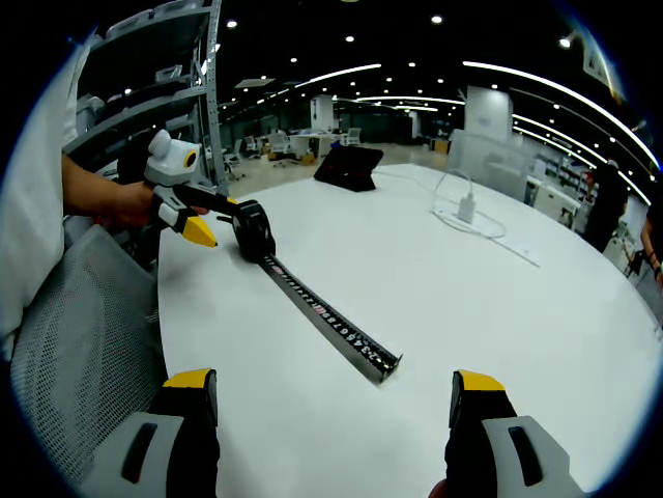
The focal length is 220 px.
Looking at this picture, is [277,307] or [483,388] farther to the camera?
[277,307]

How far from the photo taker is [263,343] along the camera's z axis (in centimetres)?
20.7

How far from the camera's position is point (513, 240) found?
38.1cm

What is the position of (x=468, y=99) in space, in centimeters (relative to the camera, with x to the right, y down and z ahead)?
(309.7, -381.4, 324.4)

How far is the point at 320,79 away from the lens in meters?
4.119

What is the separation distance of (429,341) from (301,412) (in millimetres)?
143

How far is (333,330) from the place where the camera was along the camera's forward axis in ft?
0.685

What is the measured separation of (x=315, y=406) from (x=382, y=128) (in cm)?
640.6

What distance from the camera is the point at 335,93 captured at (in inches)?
183.55

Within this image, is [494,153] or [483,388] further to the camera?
[494,153]

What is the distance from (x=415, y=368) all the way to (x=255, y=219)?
28.0cm

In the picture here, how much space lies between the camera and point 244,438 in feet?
0.413

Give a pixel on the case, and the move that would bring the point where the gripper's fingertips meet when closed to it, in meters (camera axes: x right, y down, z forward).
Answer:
(255, 228), offset (-0.119, -0.114, 0.177)

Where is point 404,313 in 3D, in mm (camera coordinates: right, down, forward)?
(80, 56, 237)

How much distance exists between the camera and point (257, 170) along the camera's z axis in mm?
3772

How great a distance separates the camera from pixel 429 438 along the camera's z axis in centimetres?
12.5

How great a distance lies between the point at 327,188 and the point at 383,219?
0.820 ft
